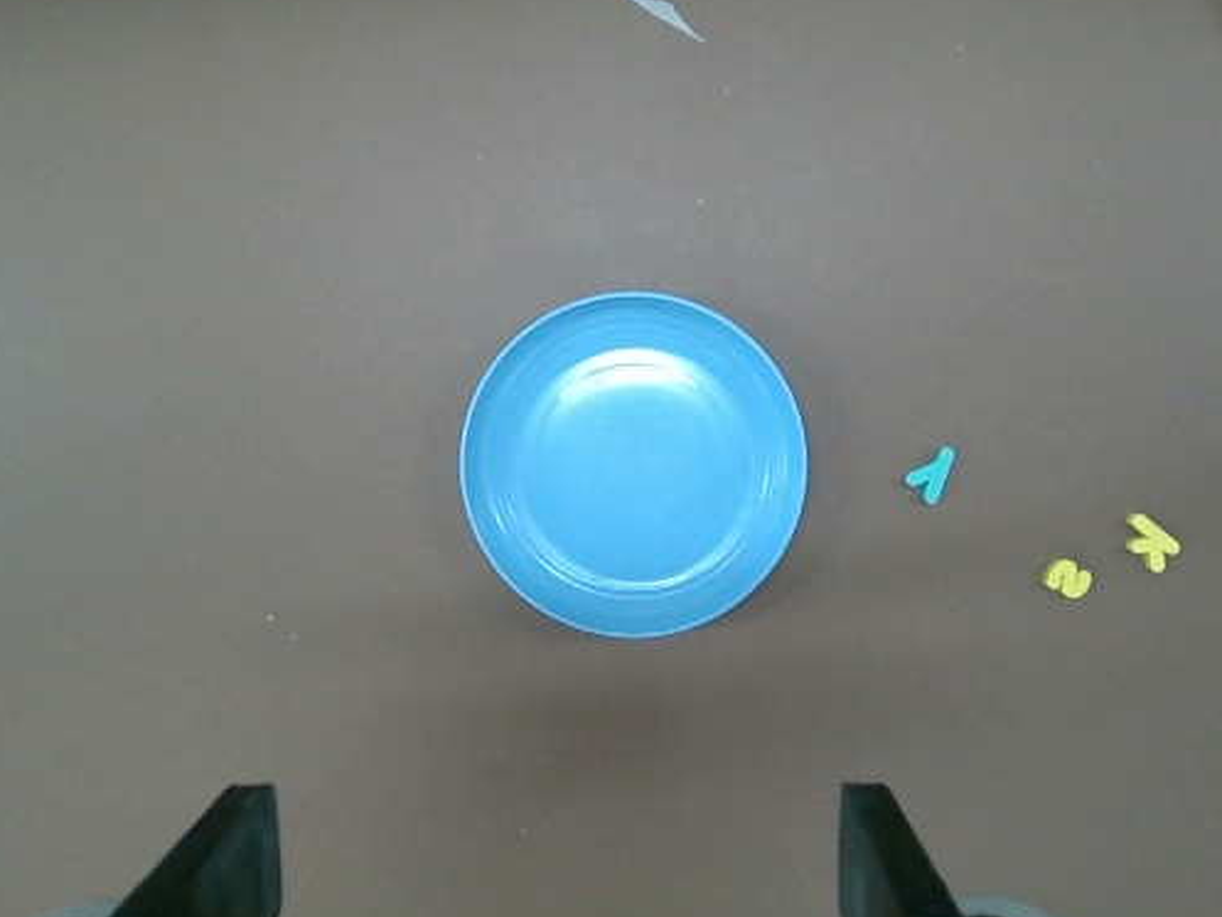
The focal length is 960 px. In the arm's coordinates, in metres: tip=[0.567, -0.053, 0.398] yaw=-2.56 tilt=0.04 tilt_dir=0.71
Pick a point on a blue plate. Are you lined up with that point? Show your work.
Blue plate: pixel (635, 463)
Where the gripper would land: (633, 488)
Error right in the picture ≈ 0.000 m
Error up in the picture ≈ 0.015 m
Picture right, in the arm's axes = (cos(yaw), sin(yaw)) = (cos(-2.56), sin(-2.56)) = (-0.836, -0.549)
Picture up, in the arm's axes = (-sin(yaw), cos(yaw)) = (0.549, -0.836)
Move = error right · picture right + error up · picture up = 0.000 · (-0.836, -0.549) + 0.015 · (0.549, -0.836) = (0.008, -0.013) m
Goal = tip + move = (0.567, -0.053) + (0.008, -0.013) = (0.575, -0.066) m
Distance to move = √(0.008² + (-0.013)²) = 0.015 m
Lined up (within 0.02 m)? 0.015 < 0.02, so yes
